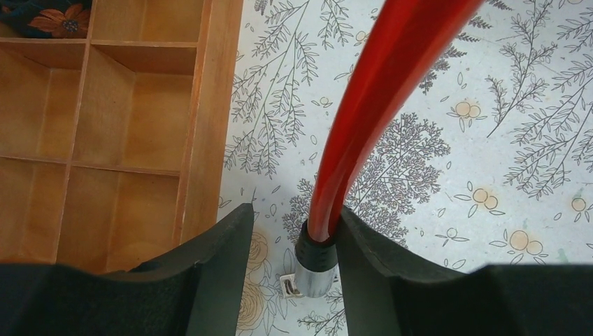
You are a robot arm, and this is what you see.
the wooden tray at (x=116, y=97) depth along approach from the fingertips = 0.11 meters.
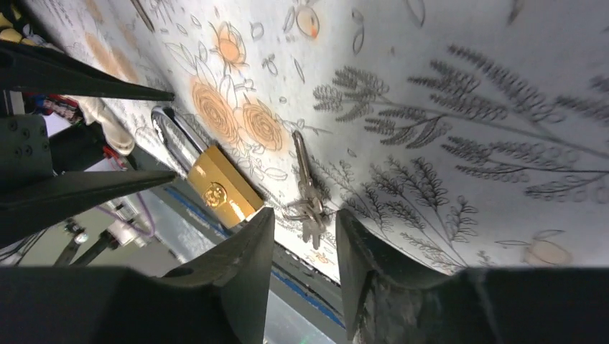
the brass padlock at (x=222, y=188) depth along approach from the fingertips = 0.05 meters.
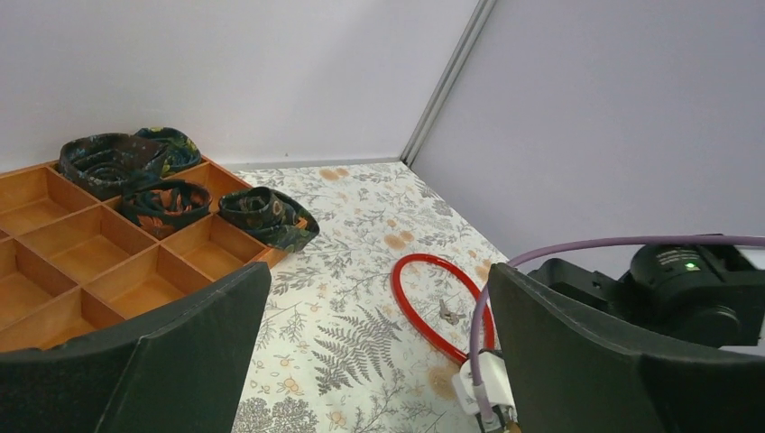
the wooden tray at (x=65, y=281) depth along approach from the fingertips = 0.10 meters.
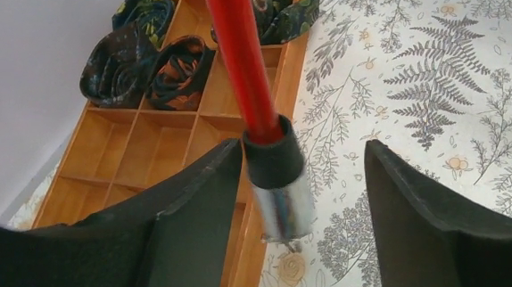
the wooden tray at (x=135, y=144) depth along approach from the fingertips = 0.16 meters.
